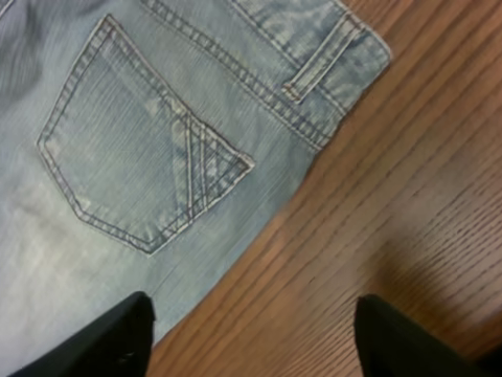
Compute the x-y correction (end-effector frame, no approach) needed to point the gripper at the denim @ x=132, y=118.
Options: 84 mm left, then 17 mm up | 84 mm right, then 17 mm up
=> 84 mm left, then 17 mm up
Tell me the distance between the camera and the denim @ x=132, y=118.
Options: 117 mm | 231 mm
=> 231 mm
